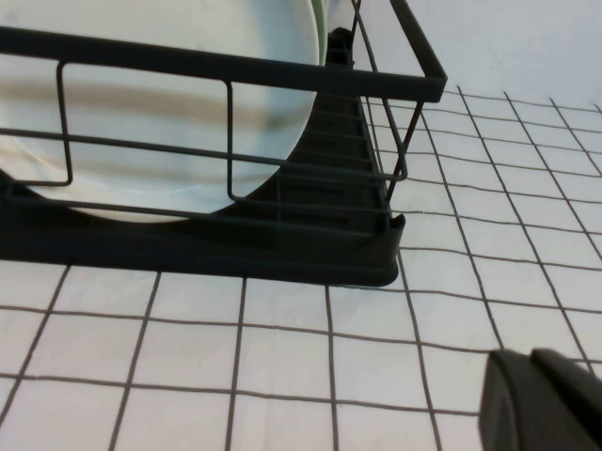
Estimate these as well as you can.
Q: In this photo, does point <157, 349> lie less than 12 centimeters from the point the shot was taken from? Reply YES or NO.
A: NO
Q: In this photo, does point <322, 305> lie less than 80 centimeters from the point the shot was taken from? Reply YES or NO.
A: YES
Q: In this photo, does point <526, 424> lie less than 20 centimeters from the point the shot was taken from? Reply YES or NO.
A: YES
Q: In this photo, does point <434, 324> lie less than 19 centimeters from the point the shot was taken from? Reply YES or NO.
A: NO
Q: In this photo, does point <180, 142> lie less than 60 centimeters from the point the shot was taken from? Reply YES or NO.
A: YES
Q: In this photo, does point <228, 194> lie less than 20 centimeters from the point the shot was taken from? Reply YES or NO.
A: NO
